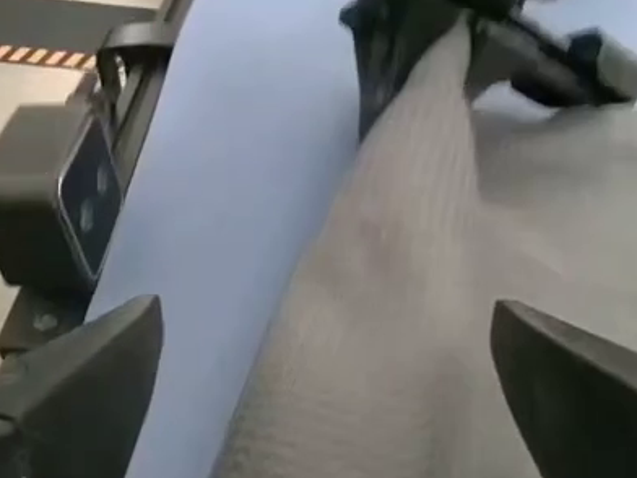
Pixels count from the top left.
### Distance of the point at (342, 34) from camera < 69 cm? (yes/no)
Yes

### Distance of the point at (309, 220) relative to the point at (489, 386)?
Around 9.0 cm

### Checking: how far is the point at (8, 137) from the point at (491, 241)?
Around 17.4 cm

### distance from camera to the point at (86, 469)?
Around 7.3 cm

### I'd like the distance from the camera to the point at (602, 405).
Around 7.9 cm

